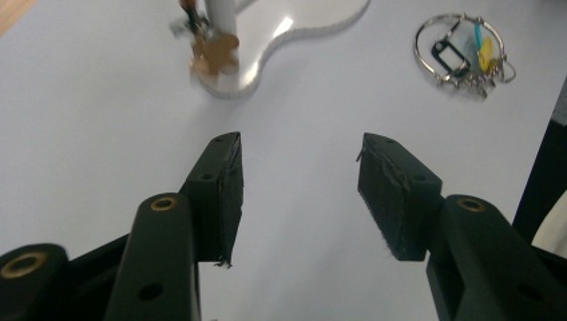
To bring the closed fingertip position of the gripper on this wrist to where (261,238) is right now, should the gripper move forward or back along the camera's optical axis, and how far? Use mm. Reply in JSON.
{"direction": "forward", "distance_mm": 144}

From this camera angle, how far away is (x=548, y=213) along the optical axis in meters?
0.364

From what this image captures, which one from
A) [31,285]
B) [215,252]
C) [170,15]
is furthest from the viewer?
[170,15]

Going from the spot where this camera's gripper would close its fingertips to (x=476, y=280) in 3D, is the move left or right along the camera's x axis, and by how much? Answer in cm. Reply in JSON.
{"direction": "right", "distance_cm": 3.2}

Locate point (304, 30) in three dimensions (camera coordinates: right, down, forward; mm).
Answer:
(20, -130, 288)

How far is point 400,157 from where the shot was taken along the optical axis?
0.091 meters

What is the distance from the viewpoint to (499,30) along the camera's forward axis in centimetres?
33.0

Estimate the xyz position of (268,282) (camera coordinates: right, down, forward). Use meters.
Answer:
(-0.013, 0.103, 0.245)

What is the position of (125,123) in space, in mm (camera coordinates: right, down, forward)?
(-141, -33, 258)

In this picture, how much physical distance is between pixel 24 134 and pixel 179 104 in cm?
13.0

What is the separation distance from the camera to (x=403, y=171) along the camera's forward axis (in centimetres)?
8.2

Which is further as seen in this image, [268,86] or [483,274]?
[268,86]

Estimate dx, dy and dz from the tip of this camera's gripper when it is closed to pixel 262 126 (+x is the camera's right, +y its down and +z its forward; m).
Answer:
(-0.024, -0.028, 0.165)

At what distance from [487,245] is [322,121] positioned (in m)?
0.227

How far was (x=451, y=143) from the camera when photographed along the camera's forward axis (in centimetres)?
29.4

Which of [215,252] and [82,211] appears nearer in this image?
[215,252]

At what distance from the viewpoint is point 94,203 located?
0.241 meters

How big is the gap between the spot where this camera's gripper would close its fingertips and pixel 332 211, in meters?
0.170

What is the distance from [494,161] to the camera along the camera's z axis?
296 millimetres

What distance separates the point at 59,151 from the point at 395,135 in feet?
1.002

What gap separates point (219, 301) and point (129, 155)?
147 millimetres

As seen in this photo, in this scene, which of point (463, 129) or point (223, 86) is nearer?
point (223, 86)

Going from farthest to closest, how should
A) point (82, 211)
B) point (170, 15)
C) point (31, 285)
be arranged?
point (170, 15), point (82, 211), point (31, 285)

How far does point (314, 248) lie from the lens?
0.841ft

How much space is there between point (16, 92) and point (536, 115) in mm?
513

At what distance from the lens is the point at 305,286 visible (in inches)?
9.78

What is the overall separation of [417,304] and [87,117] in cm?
33.8
